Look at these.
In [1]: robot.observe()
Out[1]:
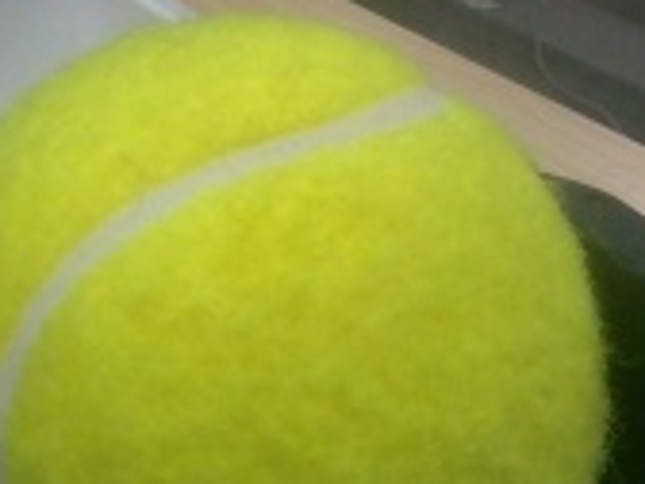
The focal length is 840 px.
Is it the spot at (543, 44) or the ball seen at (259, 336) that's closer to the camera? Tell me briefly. The ball seen at (259, 336) is closer.
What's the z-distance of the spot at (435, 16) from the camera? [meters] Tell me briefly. Its depth is about 1.672 m.
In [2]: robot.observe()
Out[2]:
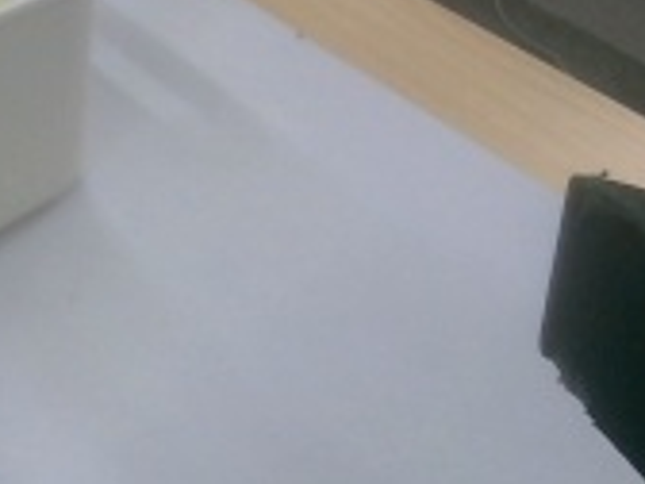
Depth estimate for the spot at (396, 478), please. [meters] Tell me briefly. The spot at (396, 478) sits about 0.249 m away.
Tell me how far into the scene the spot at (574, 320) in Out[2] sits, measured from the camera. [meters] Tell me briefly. 0.098 m from the camera.
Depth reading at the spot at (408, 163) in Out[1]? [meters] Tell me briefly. The depth is 0.062 m.
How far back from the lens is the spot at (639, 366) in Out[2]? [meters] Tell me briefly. It's 0.090 m away.
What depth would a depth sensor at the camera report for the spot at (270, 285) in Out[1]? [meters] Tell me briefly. Somewhere near 0.056 m.
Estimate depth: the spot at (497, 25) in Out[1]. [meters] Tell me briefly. Looks like 1.675 m.
